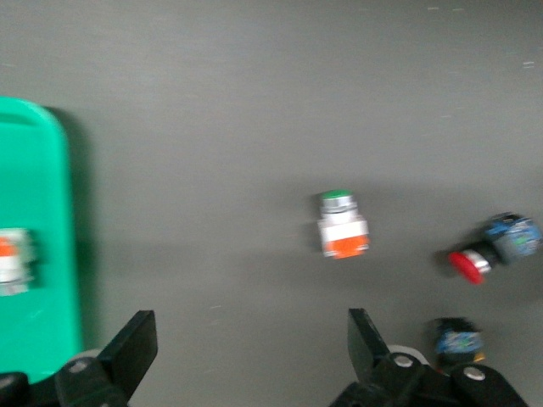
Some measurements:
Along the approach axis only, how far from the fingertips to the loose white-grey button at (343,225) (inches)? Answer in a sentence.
Looking down the gripper's axis, the fingertips are behind the loose white-grey button at (343,225) by 6.0 inches.

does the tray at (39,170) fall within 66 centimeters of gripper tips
yes

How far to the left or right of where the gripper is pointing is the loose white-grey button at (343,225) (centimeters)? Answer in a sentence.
The off-center distance of the loose white-grey button at (343,225) from the gripper centerline is 7.6 centimeters right.

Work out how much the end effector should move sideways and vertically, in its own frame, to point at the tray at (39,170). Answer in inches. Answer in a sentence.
To center the tray at (39,170) on the tool axis, the gripper moves 8.7 inches left and 3.3 inches up.

